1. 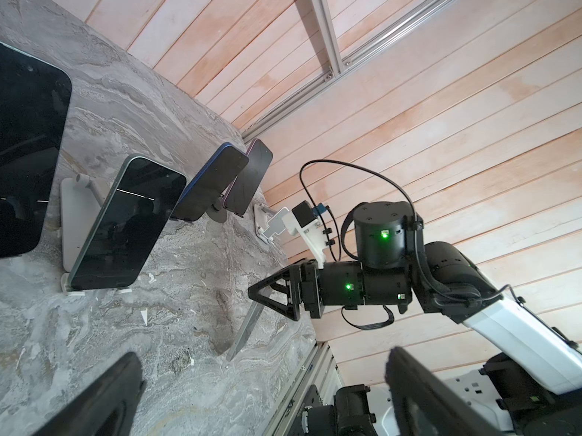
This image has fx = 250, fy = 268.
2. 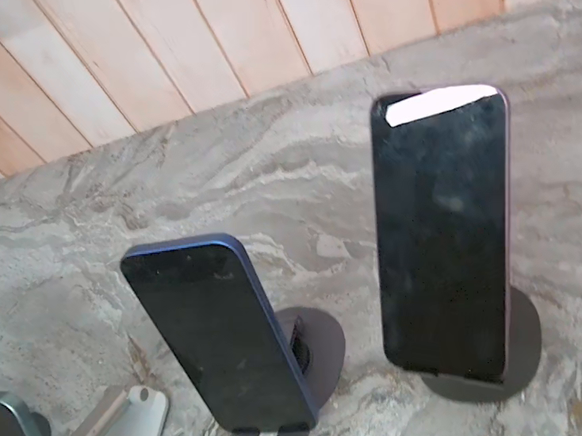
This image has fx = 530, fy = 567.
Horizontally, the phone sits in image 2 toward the right.
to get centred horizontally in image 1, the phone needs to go right.
